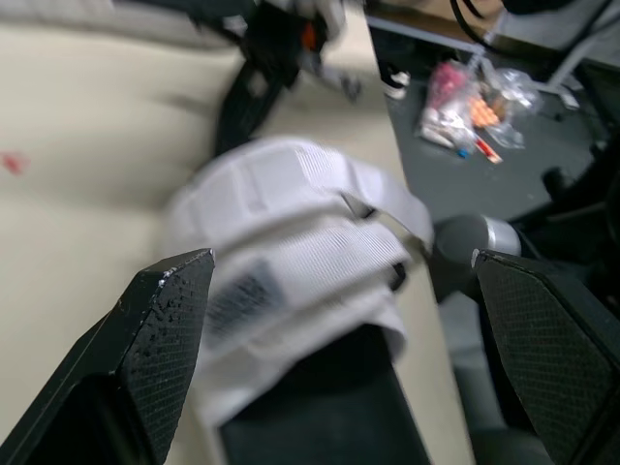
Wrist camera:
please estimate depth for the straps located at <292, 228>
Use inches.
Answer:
Approx. 6.0 inches.
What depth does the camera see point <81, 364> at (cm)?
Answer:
Approx. 5.7 centimeters.
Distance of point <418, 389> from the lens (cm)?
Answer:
Approx. 19.6 centimeters.
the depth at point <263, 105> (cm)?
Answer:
Approx. 24.4 centimeters.
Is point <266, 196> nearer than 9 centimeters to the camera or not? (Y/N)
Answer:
N.
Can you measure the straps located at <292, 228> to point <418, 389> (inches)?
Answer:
Approx. 4.5 inches.
